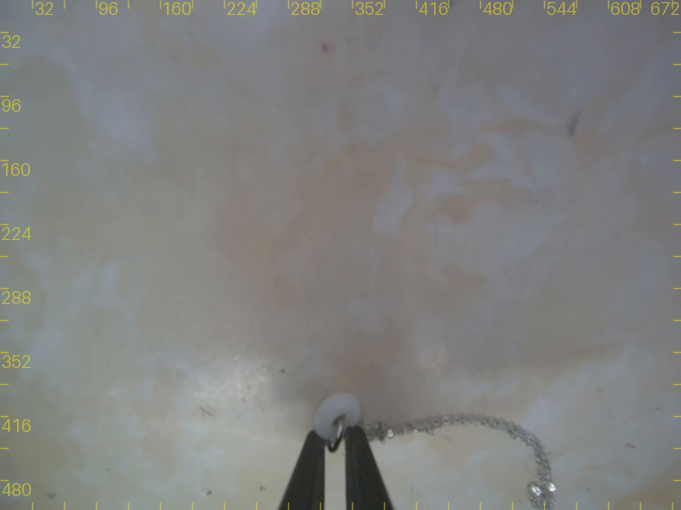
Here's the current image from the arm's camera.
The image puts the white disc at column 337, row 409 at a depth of 10 cm.
